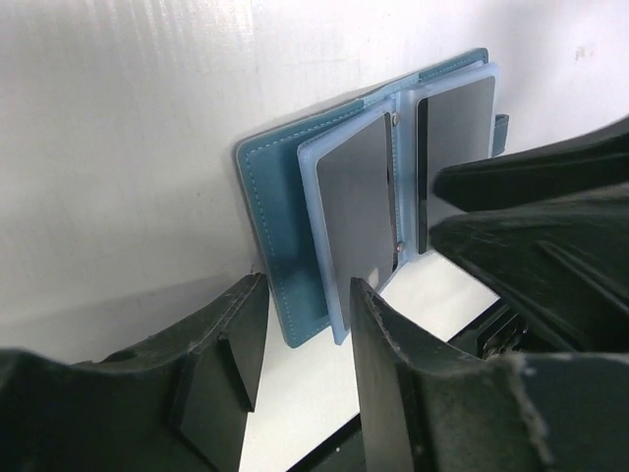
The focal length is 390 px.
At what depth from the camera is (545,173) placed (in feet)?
0.565

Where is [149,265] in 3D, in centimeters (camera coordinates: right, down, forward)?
(-5.7, 0.8, 12.8)

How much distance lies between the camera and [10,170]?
9.6 cm

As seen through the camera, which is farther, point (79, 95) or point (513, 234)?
point (513, 234)

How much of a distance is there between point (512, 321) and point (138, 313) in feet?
1.197

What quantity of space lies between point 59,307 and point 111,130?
5.5cm

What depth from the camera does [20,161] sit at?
97 millimetres

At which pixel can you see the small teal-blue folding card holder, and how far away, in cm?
(280,246), 15.7 cm

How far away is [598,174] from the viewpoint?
0.547 feet

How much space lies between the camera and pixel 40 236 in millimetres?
105

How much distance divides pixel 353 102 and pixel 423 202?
69 millimetres

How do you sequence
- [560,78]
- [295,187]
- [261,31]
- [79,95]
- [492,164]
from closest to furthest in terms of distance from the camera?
[79,95] < [261,31] < [295,187] < [492,164] < [560,78]

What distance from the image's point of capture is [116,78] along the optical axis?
0.104 metres

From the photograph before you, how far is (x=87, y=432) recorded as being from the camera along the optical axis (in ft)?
0.142

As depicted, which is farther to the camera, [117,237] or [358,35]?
[358,35]

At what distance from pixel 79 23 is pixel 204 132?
0.042 m

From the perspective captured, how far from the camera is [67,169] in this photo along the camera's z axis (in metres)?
0.104

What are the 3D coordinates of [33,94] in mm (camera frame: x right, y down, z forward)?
(-70, -36, 94)
